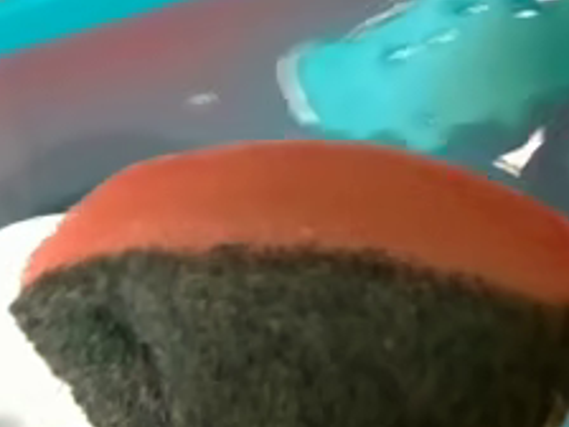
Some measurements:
Prompt: How far off is point (x=97, y=82) from whoever took this picture? [inches]
Response: 9.8

Prompt: Camera-to-red-and-dark sponge seen at (x=313, y=346) range? [inches]
Response: 3.1

Prompt: Checking: how far is the red-and-dark sponge seen at (x=313, y=346) from point (x=415, y=321)? [inches]
Response: 0.4

